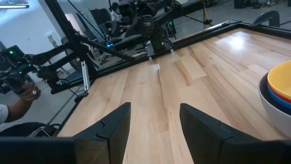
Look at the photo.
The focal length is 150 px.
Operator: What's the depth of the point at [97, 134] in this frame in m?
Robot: 0.061 m.
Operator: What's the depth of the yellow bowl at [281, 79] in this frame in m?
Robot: 0.226 m.
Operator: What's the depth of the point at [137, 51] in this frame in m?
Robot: 0.819 m.
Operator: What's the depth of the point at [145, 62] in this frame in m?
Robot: 0.685 m.
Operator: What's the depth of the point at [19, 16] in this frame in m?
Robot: 3.219 m.
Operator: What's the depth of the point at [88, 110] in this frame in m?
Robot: 0.491 m.
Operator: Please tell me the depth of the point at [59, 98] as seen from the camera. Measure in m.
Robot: 0.693 m.
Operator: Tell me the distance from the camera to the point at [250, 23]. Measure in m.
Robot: 0.576 m.
